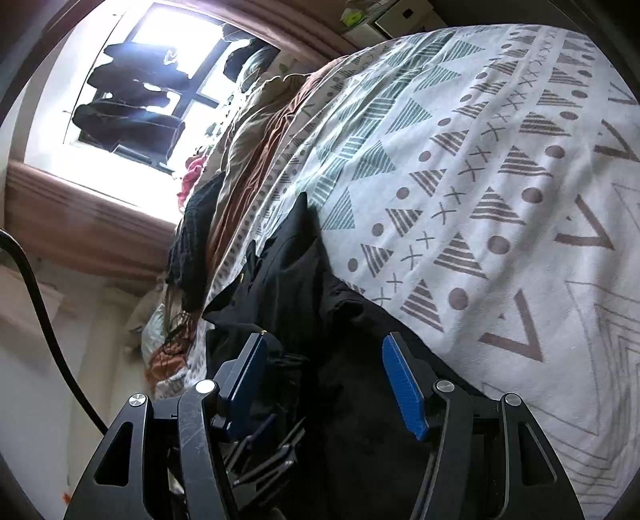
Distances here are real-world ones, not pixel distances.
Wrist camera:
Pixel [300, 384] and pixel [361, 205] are 8.0 in apart.
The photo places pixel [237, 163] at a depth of 30.6 in.
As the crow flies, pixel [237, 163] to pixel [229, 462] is 34.1 in.
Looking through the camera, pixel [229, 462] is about 7.2 in away.
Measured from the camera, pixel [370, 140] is 11.6 in away.
